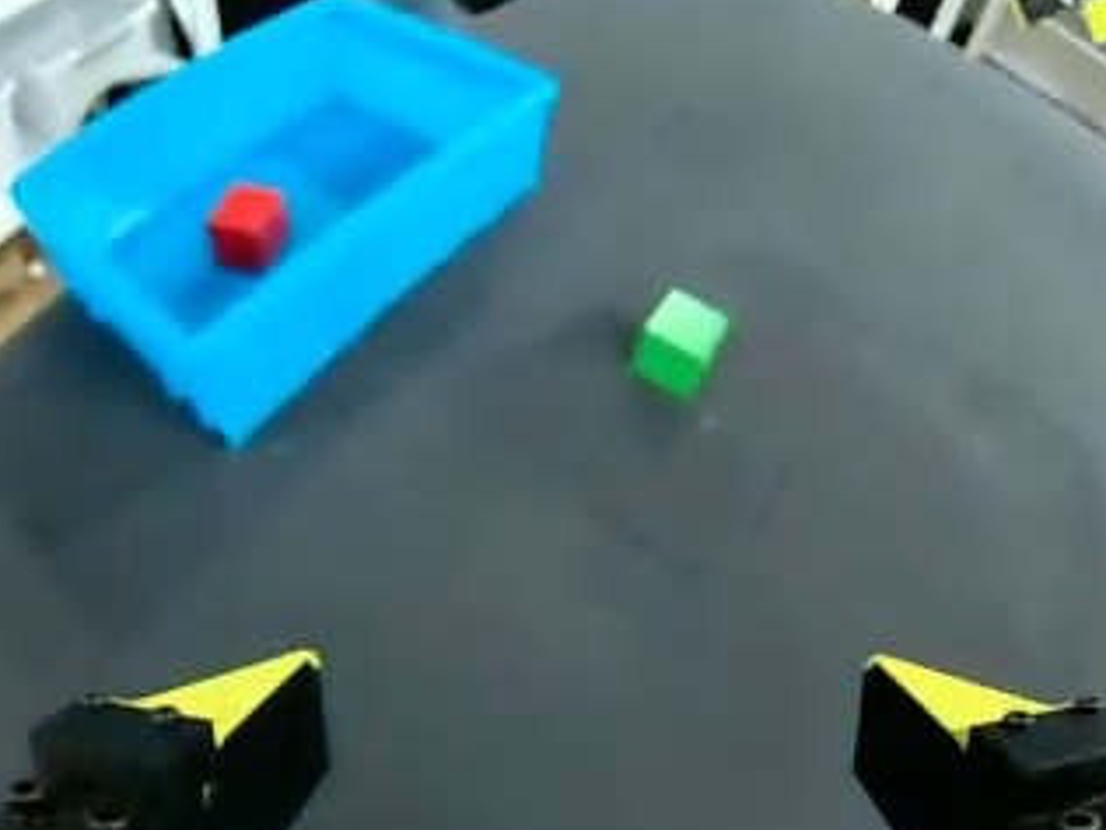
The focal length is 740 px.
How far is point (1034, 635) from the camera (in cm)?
29.0
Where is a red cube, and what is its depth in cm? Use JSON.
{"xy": [253, 211], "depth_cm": 31.8}
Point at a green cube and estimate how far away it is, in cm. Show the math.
Position in the image: (680, 341)
Edge pixels: (657, 387), (699, 303)
Span in the image = sqrt((699 - 657)**2 + (387 - 303)**2) = 94 px
Actual span ~ 4.2 cm
Distance = focal length * actual span / span in the image = 740 * 4.2 / 94 = 33.1 cm
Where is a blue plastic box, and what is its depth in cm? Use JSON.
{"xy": [400, 131], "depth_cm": 41.0}
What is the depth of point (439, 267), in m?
0.357
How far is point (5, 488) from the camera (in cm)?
24.7
